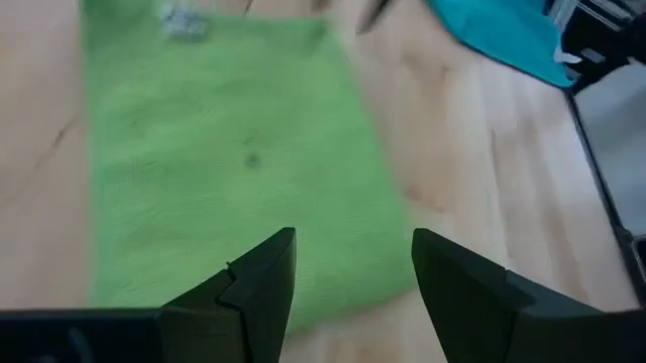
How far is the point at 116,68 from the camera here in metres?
0.177

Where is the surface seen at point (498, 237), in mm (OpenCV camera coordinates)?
(125, 38, 235)

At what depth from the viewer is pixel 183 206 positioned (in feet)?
0.521

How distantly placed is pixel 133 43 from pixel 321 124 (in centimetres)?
12.0

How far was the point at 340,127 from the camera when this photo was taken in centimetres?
22.2

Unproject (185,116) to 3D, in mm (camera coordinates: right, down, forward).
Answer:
(-78, -38, 180)

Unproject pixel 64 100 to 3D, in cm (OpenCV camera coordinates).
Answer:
(-12.8, -4.1, 15.8)

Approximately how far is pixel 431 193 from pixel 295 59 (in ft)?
0.443

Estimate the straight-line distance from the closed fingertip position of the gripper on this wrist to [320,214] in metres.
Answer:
0.078

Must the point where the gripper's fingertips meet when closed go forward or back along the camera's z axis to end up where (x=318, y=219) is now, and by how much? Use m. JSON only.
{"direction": "forward", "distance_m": 0.075}

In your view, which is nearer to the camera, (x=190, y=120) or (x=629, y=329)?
(x=629, y=329)

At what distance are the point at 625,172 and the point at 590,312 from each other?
416 mm

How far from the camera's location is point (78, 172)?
0.147 metres

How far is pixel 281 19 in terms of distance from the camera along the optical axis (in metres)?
0.246

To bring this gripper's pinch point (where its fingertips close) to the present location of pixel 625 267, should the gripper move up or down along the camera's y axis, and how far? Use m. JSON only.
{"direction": "down", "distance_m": 0.053}

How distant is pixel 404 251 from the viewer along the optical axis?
7.78 inches

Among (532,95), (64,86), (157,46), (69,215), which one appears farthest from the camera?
(532,95)

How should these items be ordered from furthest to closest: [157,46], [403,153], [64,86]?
[403,153] → [157,46] → [64,86]

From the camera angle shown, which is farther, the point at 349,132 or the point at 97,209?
the point at 349,132

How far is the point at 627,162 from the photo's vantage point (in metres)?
0.365

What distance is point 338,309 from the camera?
0.546ft

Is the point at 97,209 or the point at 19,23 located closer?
the point at 97,209

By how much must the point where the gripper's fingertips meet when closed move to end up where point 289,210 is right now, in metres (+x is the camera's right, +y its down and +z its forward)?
(-0.030, -0.005, 0.070)

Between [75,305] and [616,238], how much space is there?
401mm

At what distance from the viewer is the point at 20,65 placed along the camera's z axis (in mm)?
158

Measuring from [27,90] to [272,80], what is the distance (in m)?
0.126

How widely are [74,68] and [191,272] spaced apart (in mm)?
124
